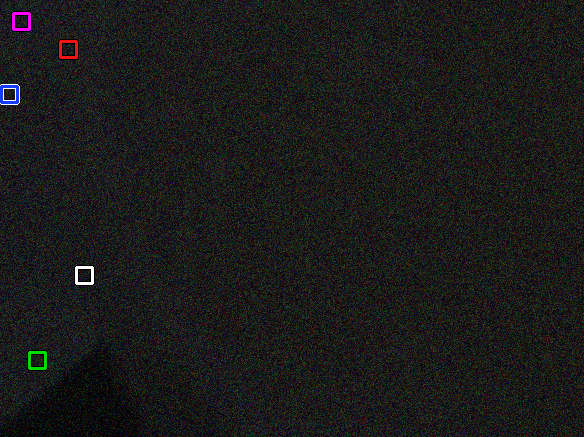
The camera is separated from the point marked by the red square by 11.6 inches.
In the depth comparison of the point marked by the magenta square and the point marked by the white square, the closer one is the point marked by the white square.
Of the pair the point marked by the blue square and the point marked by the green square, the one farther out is the point marked by the blue square.
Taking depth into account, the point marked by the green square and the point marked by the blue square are 3.4 inches apart.
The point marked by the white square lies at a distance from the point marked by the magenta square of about 3.9 inches.
